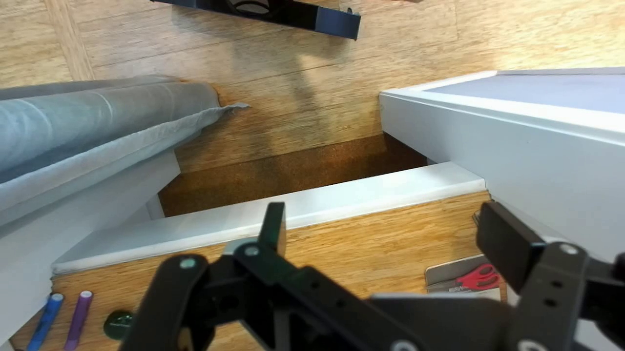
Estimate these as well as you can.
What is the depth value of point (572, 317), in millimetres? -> Roughly 80 mm.
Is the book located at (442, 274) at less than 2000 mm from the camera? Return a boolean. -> True
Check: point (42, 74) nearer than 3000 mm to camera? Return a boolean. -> True
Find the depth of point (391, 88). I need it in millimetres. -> It's about 1275 mm away.
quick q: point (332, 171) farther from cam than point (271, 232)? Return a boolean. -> True
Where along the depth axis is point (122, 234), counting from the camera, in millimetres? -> 693 mm.
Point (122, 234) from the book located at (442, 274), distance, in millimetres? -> Best guess: 605 mm.
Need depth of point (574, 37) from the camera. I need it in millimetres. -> Roughly 1254 mm.
